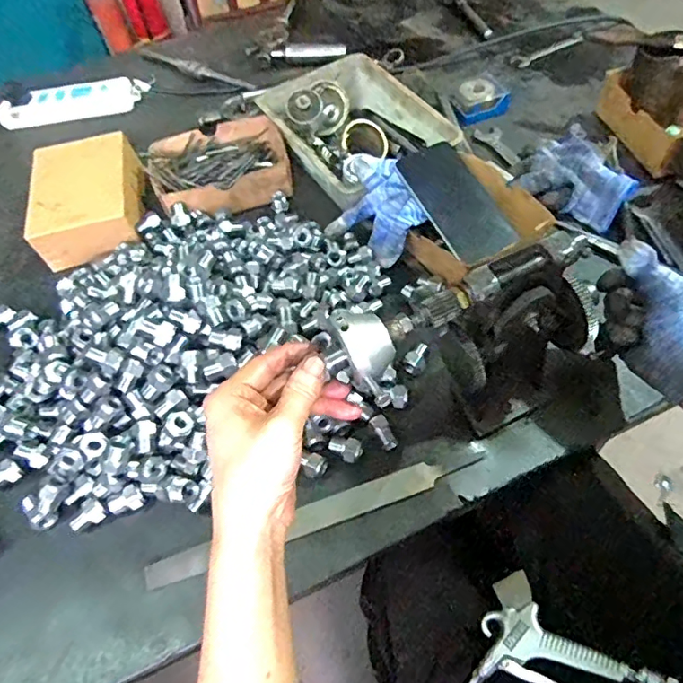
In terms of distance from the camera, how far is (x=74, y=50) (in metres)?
2.06

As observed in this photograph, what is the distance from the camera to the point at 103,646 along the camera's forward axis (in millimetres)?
414

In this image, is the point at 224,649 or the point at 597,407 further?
the point at 597,407

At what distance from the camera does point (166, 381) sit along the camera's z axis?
0.46m

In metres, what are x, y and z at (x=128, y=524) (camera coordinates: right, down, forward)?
(-0.182, 0.158, 0.446)

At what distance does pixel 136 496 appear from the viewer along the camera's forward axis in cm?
45.5

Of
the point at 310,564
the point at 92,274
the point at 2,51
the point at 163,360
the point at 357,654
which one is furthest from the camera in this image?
the point at 2,51

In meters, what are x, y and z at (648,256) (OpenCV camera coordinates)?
(0.251, -0.069, 0.415)

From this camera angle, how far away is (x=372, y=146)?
679 mm

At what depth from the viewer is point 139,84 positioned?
0.85m

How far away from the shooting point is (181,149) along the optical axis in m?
0.71

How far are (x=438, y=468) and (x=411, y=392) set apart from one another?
75 mm

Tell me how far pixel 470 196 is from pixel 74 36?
210.2cm

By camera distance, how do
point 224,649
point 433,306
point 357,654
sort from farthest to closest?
point 357,654
point 433,306
point 224,649

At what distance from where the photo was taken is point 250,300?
0.51m

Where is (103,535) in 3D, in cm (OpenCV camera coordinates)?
(-20.4, 16.7, 44.6)

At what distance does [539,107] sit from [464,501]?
1.997 ft

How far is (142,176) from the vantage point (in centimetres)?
70.1

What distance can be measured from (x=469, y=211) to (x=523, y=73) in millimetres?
374

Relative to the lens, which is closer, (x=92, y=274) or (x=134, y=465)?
(x=134, y=465)

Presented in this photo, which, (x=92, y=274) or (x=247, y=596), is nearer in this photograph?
(x=247, y=596)

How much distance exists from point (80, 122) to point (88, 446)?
607 mm

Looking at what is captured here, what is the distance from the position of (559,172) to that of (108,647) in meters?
0.66
